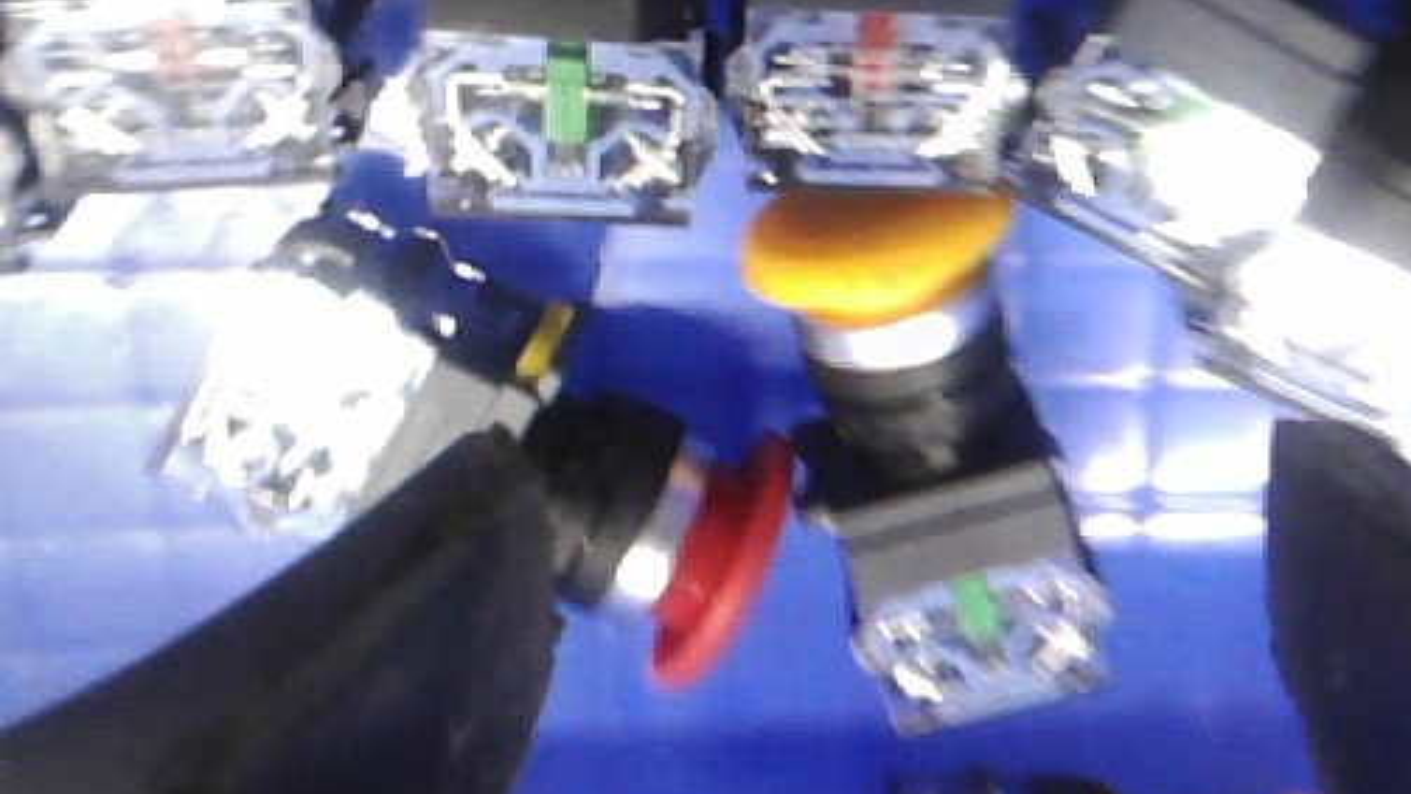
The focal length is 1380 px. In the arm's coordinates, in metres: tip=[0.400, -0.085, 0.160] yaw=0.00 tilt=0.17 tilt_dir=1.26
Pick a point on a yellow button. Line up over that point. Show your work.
Yellow button: at (873, 248)
Where the gripper would land: (861, 372)
Offset right in the image ≈ 0.001 m
Offset up in the image ≈ 0.018 m
Image right, in the arm's axes = (cos(yaw), sin(yaw)) = (cos(0.00), sin(0.00)) = (1.000, 0.000)
Image up, in the arm's axes = (-sin(yaw), cos(yaw)) = (0.000, 1.000)
Move = offset right * image right + offset up * image up = 0.001 * (1.000, 0.000) + 0.018 * (0.000, 1.000) = (0.001, 0.018) m
Goal = tip + move = (0.400, -0.085) + (0.001, 0.018) = (0.401, -0.067) m
Length of the move = sqrt(0.001^2 + 0.018^2) = 0.018 m
Lined up already (within 0.02 m)? 0.018 < 0.02, so yes
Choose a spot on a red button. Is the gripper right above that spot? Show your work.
Red button: at (725, 562)
Where the gripper would land: (861, 372)
Offset right in the image ≈ -0.017 m
Offset up in the image ≈ -0.027 m
Image right, in the arm's axes = (cos(yaw), sin(yaw)) = (cos(0.00), sin(0.00)) = (1.000, 0.000)
Image up, in the arm's axes = (-sin(yaw), cos(yaw)) = (0.000, 1.000)
Move = offset right * image right + offset up * image up = -0.017 * (1.000, 0.000) + (-0.027) * (0.000, 1.000) = (-0.017, -0.027) m
Goal = tip + move = (0.400, -0.085) + (-0.017, -0.027) = (0.383, -0.112) m
Length of the move = sqrt((-0.017)^2 + (-0.027)^2) = 0.032 m
Lined up (within 0.02 m)? 0.032 >= 0.02, so no
